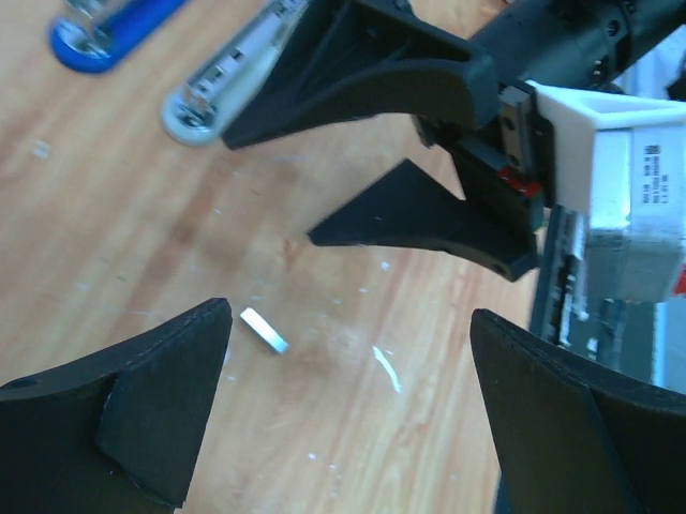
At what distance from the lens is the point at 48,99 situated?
0.236 m

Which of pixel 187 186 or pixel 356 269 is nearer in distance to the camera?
pixel 187 186

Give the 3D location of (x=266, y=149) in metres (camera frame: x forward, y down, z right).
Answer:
(0.288, -0.077, -0.057)

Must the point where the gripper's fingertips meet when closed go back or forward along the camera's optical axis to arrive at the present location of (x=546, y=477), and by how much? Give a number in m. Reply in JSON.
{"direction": "back", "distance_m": 0.060}

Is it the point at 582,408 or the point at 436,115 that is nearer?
the point at 582,408

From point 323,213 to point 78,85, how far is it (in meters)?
0.166

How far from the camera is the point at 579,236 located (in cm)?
40.8

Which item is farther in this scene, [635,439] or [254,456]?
[254,456]

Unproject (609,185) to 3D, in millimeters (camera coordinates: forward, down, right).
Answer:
(114, -21, 72)

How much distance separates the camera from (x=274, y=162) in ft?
0.943

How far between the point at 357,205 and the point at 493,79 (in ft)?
0.451

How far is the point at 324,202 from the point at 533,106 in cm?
17.5

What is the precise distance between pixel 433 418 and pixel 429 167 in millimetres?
195

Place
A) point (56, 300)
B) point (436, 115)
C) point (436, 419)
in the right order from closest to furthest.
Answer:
point (436, 115) → point (56, 300) → point (436, 419)

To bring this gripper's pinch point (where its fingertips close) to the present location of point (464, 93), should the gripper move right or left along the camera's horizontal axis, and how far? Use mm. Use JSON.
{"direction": "right", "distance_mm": 34}

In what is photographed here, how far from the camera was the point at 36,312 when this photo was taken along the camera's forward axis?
0.208 metres

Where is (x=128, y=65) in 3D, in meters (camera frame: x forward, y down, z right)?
(0.261, -0.123, -0.140)

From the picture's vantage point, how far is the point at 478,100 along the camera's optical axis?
12.1 cm

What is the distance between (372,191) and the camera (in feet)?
0.827

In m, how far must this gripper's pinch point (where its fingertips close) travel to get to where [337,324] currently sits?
0.129

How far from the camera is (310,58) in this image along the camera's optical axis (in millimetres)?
179

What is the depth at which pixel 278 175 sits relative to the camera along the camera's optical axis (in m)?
0.286

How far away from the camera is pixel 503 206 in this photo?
190 mm

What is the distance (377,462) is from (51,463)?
9.04 inches

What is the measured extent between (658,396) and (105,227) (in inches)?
9.92

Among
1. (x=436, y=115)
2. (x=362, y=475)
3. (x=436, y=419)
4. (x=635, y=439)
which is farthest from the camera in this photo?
(x=436, y=419)

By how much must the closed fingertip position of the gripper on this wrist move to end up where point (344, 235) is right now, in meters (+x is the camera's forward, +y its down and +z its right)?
(0.094, -0.033, -0.002)
